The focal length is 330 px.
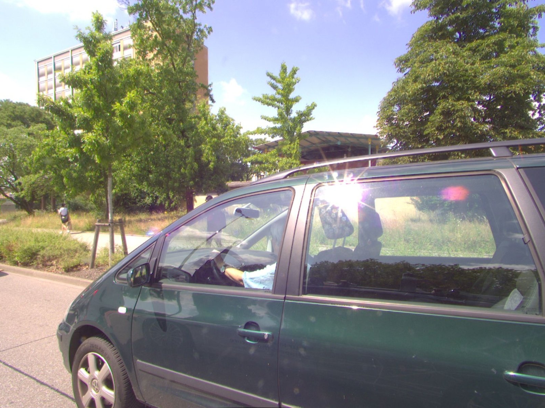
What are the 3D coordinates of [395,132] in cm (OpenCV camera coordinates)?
(506, -284, 1417)

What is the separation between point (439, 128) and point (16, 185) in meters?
32.5

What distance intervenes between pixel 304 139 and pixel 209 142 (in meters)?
4.86

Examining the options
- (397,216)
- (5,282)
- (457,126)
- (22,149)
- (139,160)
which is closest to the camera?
(397,216)

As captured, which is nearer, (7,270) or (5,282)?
(5,282)

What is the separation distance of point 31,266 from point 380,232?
32.3 ft

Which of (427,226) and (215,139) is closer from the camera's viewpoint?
(427,226)

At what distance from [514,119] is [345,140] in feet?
110

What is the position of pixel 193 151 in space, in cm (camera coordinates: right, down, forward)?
(-455, -292, 1914)

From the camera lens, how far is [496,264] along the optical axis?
2.50 m

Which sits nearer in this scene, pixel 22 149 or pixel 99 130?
pixel 99 130

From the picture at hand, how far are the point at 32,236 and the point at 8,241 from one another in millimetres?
643

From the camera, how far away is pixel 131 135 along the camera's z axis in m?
8.60

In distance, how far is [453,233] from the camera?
1394mm

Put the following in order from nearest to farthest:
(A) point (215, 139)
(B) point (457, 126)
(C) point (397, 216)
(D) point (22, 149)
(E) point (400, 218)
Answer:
(E) point (400, 218)
(C) point (397, 216)
(B) point (457, 126)
(A) point (215, 139)
(D) point (22, 149)

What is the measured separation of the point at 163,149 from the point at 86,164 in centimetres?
1217

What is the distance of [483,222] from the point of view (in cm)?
140

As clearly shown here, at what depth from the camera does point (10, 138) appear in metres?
26.0

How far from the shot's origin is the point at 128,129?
7.09 m

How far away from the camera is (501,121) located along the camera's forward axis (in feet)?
42.8

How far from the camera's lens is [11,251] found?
29.0 feet

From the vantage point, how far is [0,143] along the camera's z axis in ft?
82.7

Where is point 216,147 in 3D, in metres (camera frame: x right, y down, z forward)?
(-3.32, -3.22, 19.76)
